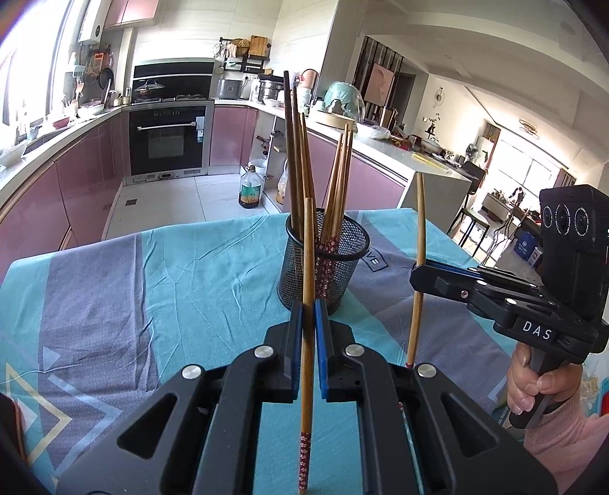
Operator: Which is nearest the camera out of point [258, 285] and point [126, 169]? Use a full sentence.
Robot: Depth-wise, of point [258, 285] and point [126, 169], the nearer is point [258, 285].
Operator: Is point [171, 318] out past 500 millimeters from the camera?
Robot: No
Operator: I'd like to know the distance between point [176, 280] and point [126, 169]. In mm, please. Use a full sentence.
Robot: The 3D distance between point [176, 280] and point [126, 169] comes to 2266 millimeters.
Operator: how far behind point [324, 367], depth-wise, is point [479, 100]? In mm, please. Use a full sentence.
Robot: Subtracting the depth of point [324, 367] from that of point [479, 100] gives 3518 millimeters.
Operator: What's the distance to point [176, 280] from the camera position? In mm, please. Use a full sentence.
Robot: Looking through the camera, point [176, 280] is about 260 millimeters away.
